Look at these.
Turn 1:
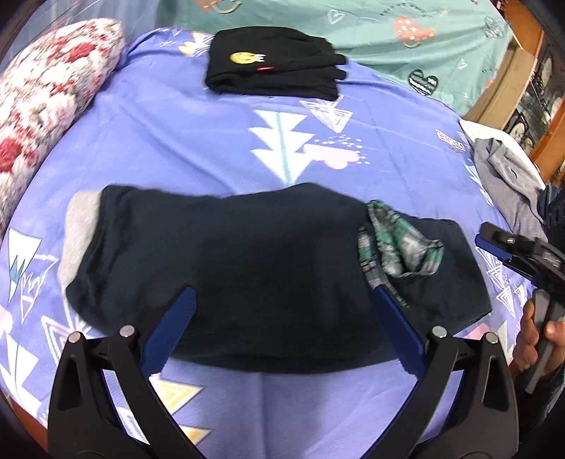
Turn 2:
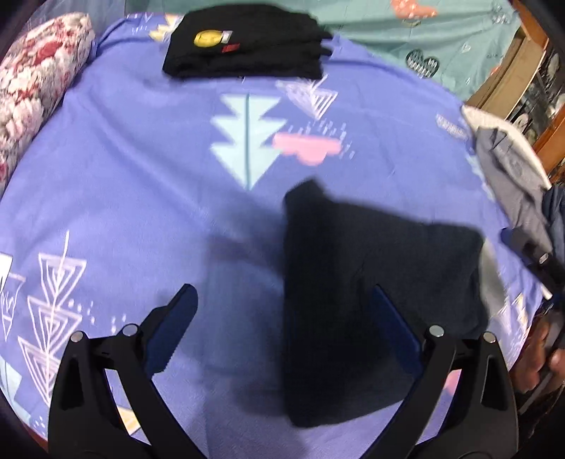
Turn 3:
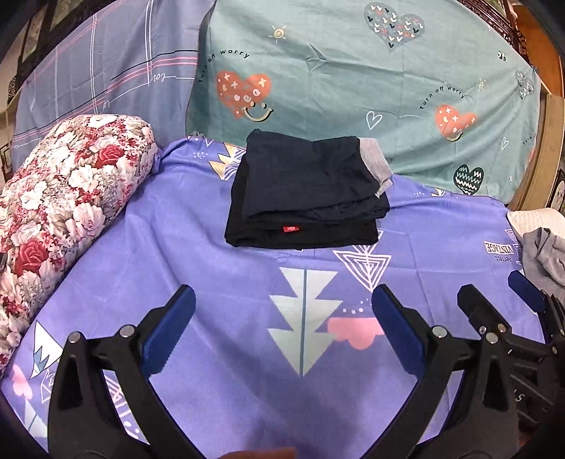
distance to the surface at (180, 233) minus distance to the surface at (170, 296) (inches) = 3.5
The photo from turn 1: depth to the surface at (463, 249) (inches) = 8.8
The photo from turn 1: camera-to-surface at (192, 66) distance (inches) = 13.3
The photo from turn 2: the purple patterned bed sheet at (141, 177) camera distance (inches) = 7.6
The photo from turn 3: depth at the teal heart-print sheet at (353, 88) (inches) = 17.1
